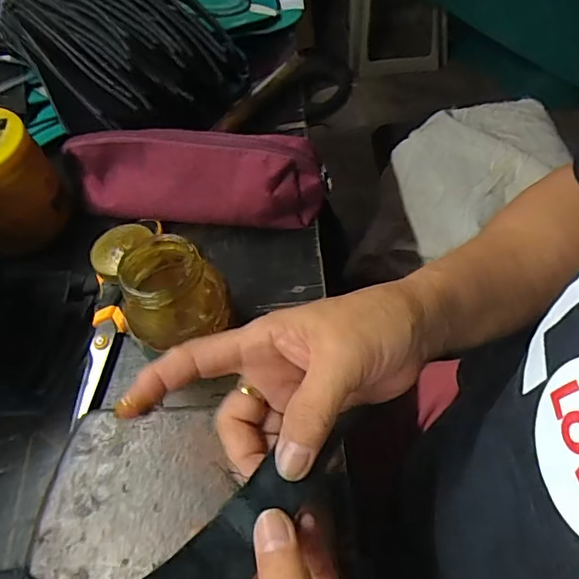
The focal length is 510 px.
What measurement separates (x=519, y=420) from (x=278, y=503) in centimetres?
11.4

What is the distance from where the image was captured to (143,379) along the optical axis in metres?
0.25

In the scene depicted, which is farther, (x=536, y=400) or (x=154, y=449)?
(x=154, y=449)

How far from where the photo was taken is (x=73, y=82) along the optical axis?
452 mm

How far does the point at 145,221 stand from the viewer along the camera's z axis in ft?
1.46

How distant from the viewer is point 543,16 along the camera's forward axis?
153.5 centimetres

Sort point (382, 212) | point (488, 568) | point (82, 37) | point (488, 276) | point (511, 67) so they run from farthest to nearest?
point (511, 67)
point (382, 212)
point (82, 37)
point (488, 276)
point (488, 568)

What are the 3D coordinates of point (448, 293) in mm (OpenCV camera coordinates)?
(86, 2, 273)

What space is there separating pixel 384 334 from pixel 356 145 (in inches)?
54.92

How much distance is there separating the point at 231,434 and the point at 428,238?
493mm

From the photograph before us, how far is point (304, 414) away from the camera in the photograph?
0.22m

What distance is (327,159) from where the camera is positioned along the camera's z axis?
60.43 inches

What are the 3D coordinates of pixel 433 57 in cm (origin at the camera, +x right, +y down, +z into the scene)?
(46.3, -75.0, 163.2)

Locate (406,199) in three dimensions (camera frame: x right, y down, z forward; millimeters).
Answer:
(163, -126, 705)

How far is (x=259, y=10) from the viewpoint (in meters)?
0.63

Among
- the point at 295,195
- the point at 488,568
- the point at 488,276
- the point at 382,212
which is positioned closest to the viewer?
the point at 488,568

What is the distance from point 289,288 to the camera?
15.85 inches

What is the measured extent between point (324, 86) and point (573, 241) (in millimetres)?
1569

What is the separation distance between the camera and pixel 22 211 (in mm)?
413

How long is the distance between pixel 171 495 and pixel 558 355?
219 mm

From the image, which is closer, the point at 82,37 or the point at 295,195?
the point at 295,195

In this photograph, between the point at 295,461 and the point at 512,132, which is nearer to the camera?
the point at 295,461

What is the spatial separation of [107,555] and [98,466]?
0.170 feet
